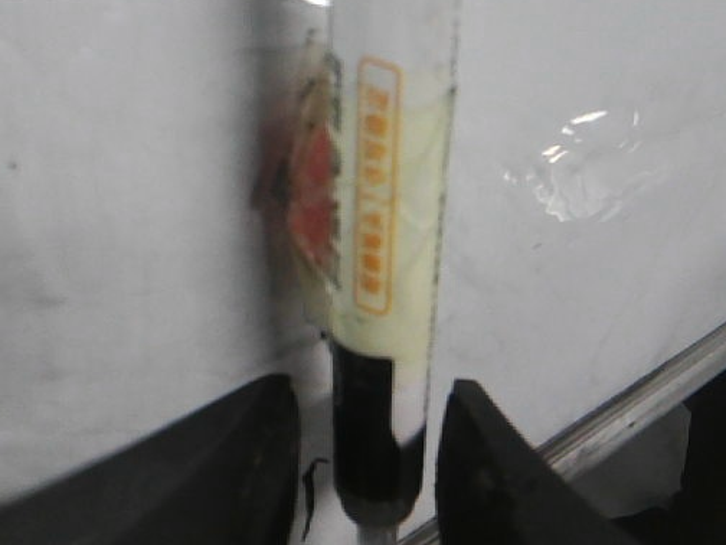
**Report the depth value at the surface at 187,74.**
9.2 centimetres

**What's the camera depth reading for the surface at 344,541?**
16.3 centimetres

**Give me the range from the camera to the surface at 385,191.**
8.4 centimetres

**Measure how far the surface at 231,479 and the surface at 244,198 are from each other.**
4.1 centimetres

**I'm trying to figure out if the surface at 334,85 or the surface at 244,198 is closer to the camera. Which?**
The surface at 334,85

**camera to the surface at 281,69 distance pls**
10.0 centimetres

**please estimate depth for the surface at 231,479**
8.3 centimetres

